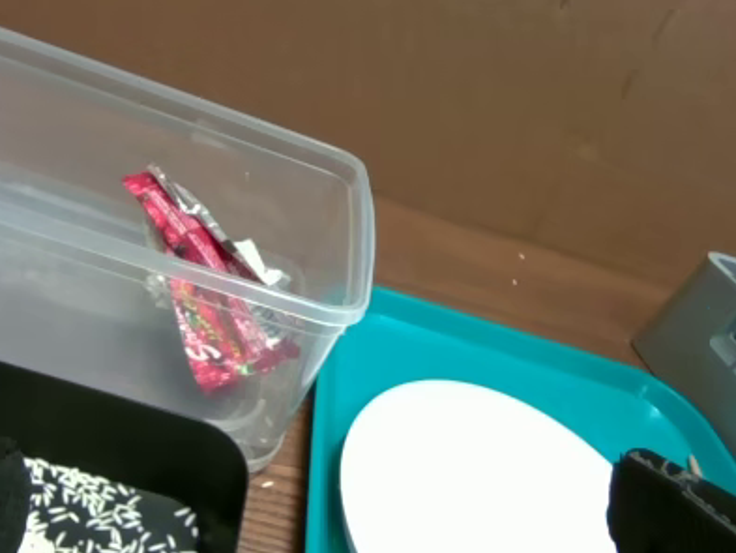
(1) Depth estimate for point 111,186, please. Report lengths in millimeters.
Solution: I'd say 394mm.
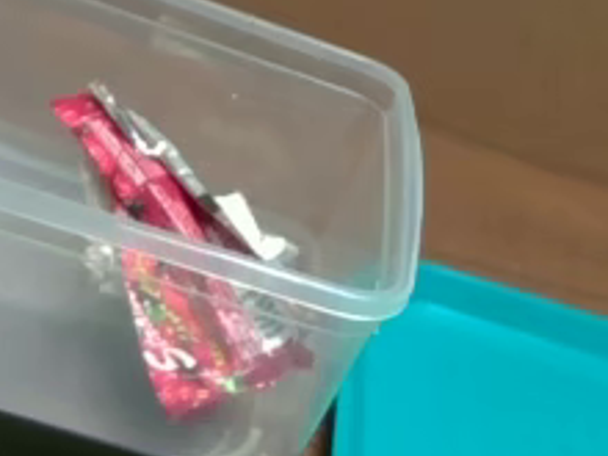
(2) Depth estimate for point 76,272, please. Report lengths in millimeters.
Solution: I'd say 244mm.
